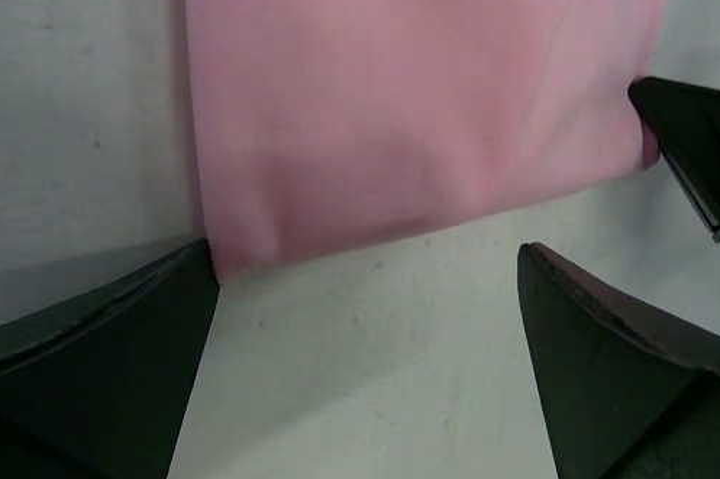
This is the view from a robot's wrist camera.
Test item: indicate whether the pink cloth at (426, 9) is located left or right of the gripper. right
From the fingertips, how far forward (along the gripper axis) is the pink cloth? about 70 millimetres
